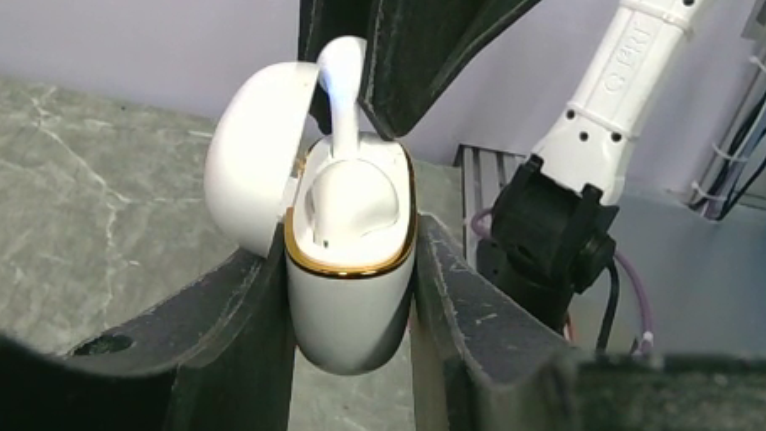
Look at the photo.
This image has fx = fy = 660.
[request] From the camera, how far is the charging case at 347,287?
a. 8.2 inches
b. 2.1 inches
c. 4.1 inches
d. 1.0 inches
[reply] c
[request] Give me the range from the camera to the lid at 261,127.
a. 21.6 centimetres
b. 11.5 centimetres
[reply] b
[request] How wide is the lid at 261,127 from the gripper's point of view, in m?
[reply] 0.014 metres
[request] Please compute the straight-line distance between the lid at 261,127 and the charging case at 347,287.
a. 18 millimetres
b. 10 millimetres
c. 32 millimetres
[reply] c
